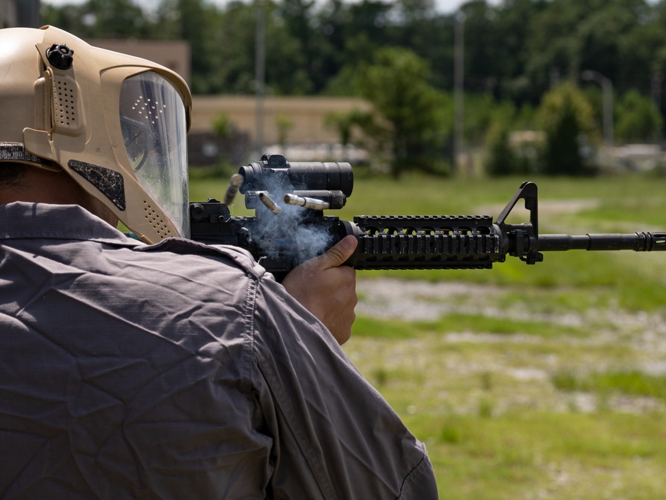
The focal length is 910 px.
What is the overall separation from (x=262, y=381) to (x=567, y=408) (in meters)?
6.03

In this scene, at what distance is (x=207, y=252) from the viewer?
5.73 feet

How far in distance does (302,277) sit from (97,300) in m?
0.93

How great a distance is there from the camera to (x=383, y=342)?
9.59 metres

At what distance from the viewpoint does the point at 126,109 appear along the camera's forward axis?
2.12 metres

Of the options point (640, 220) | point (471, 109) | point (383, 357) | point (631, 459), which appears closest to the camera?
point (631, 459)

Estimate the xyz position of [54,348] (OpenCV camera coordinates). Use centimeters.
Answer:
(-48, 17, 157)

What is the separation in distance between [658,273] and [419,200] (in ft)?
46.4

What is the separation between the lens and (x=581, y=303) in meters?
11.9

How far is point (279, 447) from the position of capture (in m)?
1.69

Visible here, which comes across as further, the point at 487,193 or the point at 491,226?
the point at 487,193

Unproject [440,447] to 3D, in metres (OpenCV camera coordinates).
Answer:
(0.73, 1.35, 6.22)

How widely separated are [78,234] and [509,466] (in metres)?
4.73

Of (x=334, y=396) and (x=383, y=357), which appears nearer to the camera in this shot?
(x=334, y=396)

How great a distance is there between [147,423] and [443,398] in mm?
6095

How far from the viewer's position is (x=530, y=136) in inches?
2428

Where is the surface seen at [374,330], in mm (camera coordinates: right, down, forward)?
(452, 880, 10016)

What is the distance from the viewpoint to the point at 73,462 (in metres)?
1.57

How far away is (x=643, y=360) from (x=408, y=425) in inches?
134

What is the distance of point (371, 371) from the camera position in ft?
27.0

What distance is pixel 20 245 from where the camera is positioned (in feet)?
5.41

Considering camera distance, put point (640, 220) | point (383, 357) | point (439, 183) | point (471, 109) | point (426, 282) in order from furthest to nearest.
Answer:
point (471, 109) → point (439, 183) → point (640, 220) → point (426, 282) → point (383, 357)

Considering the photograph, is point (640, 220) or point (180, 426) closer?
point (180, 426)
